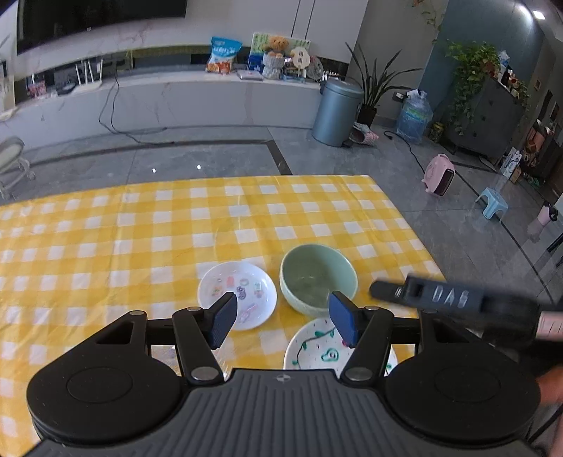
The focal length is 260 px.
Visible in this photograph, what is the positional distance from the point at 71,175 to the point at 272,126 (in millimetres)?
1226

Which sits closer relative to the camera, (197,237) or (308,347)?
(308,347)

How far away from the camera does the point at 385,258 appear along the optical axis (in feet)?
1.369

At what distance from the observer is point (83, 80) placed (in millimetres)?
1053

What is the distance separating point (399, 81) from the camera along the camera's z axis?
1.756 m

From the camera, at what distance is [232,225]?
403mm

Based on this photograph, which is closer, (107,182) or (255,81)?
(107,182)

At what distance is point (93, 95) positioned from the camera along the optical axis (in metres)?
1.031

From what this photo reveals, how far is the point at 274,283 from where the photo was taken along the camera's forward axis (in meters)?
0.346

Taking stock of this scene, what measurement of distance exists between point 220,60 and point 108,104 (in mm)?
720

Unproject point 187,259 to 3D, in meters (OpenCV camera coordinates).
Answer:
(-0.131, 0.033, 0.345)

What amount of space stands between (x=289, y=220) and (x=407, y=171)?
145.5 centimetres

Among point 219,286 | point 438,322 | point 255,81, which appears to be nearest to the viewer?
point 438,322

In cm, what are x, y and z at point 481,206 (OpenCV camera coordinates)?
(147.4, -21.0, 153.4)

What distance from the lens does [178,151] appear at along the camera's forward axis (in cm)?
122.6

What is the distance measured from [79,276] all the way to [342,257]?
0.365 meters

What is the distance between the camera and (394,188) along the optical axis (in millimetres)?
1376

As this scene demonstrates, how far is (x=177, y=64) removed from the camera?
1.305 metres

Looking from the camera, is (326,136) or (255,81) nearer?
(255,81)

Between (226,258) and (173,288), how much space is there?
0.282 ft

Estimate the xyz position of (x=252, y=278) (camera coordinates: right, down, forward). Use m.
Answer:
(-0.039, 0.057, 0.339)

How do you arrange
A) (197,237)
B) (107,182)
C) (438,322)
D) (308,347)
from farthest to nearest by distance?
(107,182) > (197,237) > (308,347) > (438,322)

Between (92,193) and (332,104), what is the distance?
1.368 m
